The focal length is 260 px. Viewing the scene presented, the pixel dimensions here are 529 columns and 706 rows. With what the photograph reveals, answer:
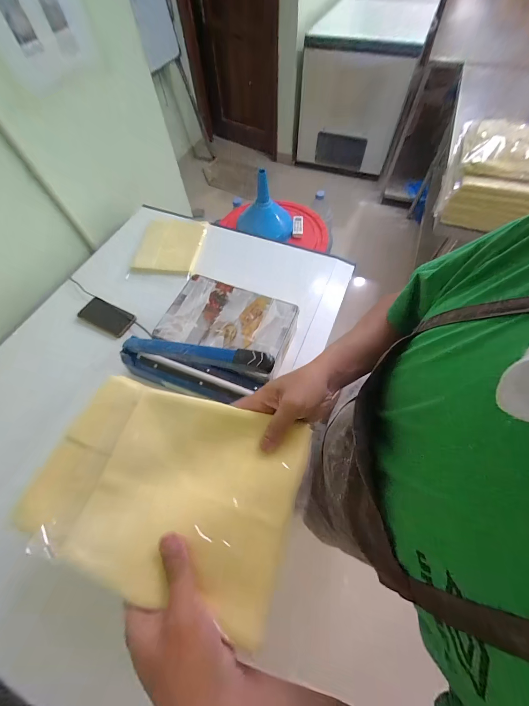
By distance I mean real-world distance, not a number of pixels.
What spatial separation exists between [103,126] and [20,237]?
53.2 centimetres

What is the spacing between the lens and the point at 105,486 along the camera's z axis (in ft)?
1.021

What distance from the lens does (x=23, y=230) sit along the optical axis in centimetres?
101.6

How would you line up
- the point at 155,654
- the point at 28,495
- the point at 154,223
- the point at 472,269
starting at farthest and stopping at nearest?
the point at 154,223
the point at 28,495
the point at 472,269
the point at 155,654

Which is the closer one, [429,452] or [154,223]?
[429,452]

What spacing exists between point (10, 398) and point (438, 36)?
2880 mm

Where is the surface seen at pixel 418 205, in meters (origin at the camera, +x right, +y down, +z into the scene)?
(1.343, -1.282, 2.282)

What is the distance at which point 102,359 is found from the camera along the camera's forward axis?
713 mm

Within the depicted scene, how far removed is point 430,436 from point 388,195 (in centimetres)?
271.9

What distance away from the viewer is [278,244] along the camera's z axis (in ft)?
2.868

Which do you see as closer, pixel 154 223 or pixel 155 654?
pixel 155 654

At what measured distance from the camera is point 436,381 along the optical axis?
0.712ft

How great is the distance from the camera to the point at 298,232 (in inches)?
53.30

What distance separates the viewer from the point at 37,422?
69.1 cm

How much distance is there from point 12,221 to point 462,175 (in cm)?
156.2

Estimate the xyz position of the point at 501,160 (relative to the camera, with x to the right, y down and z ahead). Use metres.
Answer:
(0.711, -0.579, 0.786)

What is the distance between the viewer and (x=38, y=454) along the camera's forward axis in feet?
2.185

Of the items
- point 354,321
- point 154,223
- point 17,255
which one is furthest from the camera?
point 354,321

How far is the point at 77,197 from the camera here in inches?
42.82

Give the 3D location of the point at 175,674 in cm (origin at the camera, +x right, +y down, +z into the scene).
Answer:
(-6.6, 23.7, 19.3)

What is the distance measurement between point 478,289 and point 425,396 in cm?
10.6

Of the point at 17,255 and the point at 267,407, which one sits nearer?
the point at 267,407

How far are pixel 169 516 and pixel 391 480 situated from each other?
0.221m
